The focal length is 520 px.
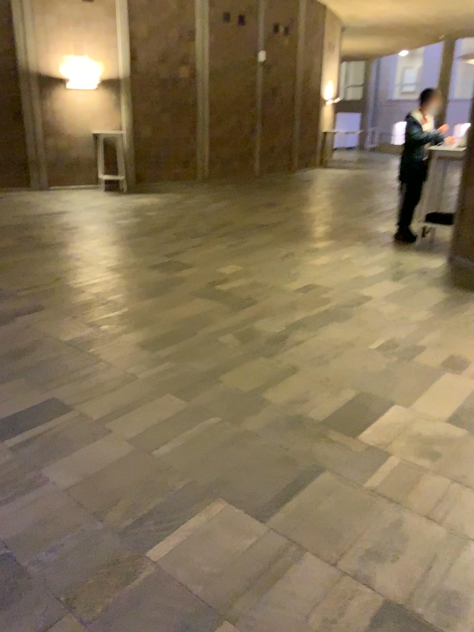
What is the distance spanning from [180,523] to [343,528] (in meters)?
0.61

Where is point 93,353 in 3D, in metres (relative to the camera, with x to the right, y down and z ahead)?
(-0.92, 0.28, 3.38)

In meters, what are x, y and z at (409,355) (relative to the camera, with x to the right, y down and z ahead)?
(1.14, 0.30, 3.43)

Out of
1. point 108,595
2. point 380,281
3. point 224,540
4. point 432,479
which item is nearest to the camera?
point 108,595

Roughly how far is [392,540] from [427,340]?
6.57ft

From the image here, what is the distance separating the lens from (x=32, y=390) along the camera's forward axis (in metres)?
2.91

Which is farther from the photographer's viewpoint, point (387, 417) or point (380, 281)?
point (380, 281)

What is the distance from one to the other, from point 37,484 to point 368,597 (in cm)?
136

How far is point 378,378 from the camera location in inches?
123

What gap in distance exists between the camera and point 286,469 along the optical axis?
231 cm

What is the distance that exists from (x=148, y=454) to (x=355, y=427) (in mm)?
1031

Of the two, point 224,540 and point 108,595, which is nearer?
point 108,595

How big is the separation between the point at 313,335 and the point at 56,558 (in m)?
2.32

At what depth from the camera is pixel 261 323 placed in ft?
12.8

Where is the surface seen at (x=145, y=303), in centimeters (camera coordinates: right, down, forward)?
(-73, -4, 427)

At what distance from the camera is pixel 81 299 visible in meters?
4.35

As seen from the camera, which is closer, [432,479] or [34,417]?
[432,479]

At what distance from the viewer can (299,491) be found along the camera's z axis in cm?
217

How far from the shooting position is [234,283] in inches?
188

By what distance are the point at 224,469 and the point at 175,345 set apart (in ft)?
4.40

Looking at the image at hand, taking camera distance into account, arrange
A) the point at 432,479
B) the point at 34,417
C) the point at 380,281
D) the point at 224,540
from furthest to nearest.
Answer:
the point at 380,281
the point at 34,417
the point at 432,479
the point at 224,540

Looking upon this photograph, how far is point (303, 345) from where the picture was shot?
3545mm

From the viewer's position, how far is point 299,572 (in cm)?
177
